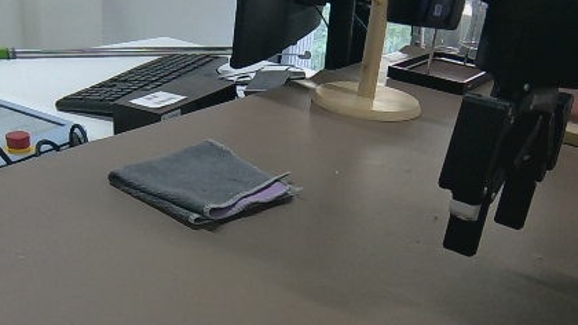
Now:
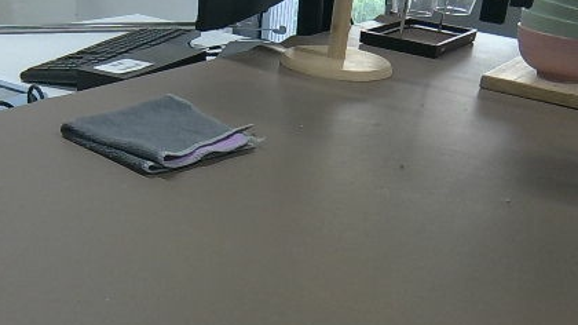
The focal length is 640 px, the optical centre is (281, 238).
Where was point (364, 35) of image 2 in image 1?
[391, 69]
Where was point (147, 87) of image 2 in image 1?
[187, 130]
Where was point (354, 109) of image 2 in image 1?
[386, 153]
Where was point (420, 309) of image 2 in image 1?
out of view
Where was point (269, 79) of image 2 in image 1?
[301, 119]
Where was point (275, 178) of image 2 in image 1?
[315, 230]
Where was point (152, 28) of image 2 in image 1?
[180, 53]
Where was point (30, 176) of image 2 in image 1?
[83, 228]
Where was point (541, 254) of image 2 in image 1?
[574, 316]
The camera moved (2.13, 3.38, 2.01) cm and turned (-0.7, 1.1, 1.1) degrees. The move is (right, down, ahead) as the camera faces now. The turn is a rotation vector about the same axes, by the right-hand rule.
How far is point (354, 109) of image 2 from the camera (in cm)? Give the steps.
In image 1: (386, 153)
Lens distortion: small
Without the rotation = (386, 153) rotated by (0.7, -1.1, -1.1) degrees = (372, 143)
Shift in y = 143 − 109 = 34 px
Pixels from centre = 143 − 238 = -95 px
Depth = (focal length × move down − pixels from centre × move ahead) / shift = (640 × 3.38 − (-95) × 2.01) / 34 = (2163.2 − (-190.95)) / 34 = 2354.15 / 34 = 69.2 cm
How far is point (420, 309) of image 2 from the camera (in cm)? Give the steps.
In image 1: out of view, so can't triangulate
Estimated depth ≈ 35.5 cm
